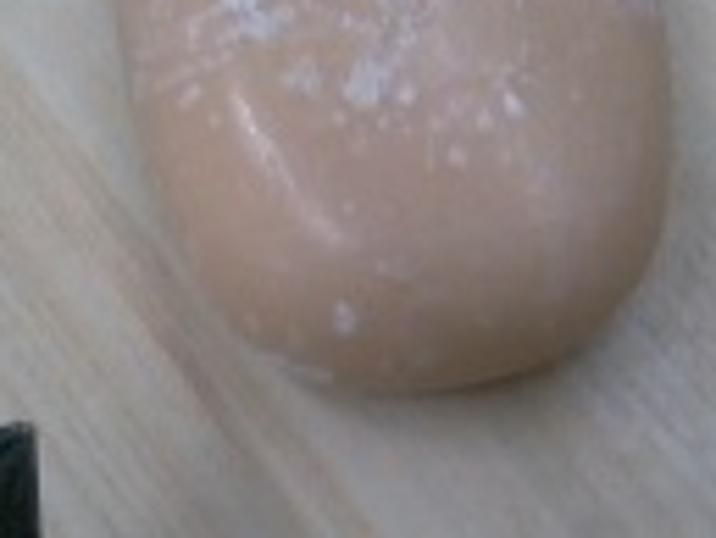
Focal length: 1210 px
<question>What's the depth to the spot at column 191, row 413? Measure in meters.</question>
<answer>That's 0.137 m.</answer>
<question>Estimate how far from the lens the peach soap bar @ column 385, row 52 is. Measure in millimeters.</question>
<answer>Depth: 122 mm.</answer>
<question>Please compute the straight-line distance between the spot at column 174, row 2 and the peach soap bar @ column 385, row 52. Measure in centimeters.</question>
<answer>Around 2.3 cm, point to point.</answer>
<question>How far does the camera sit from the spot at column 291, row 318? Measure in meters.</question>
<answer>The camera is 0.120 m from the spot at column 291, row 318.</answer>
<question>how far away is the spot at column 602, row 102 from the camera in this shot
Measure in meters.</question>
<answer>Looks like 0.123 m.</answer>
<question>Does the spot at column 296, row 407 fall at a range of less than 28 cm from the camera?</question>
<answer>Yes</answer>
